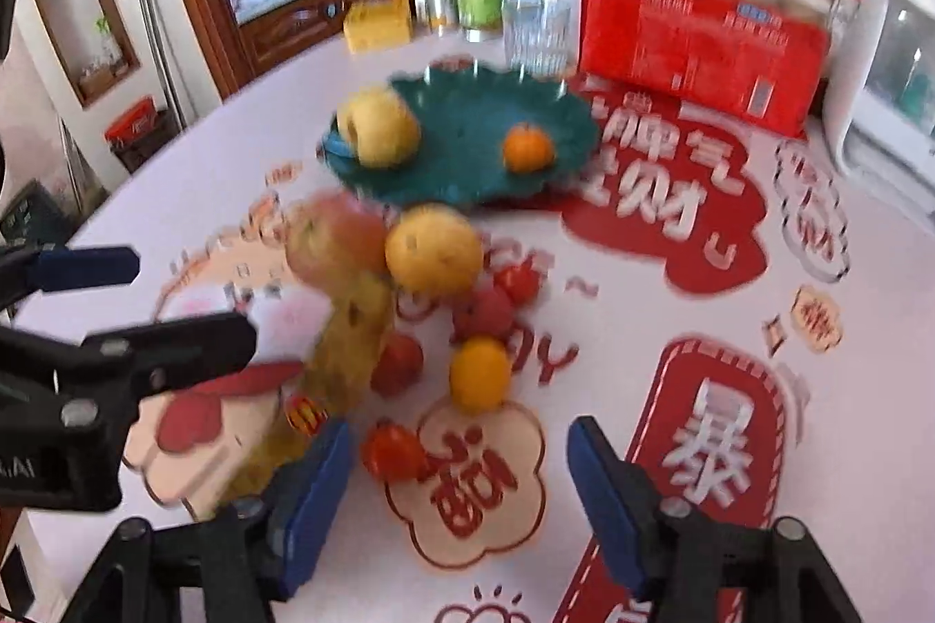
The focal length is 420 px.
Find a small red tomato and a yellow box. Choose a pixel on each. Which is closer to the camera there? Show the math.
Small red tomato: pixel (391, 452), depth ≈ 18.7 cm
Yellow box: pixel (380, 23), depth ≈ 51.4 cm
Compare the depths: 18.7 < 51.4
Answer: small red tomato
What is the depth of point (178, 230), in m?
0.337
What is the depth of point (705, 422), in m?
0.198
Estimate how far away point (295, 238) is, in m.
0.238
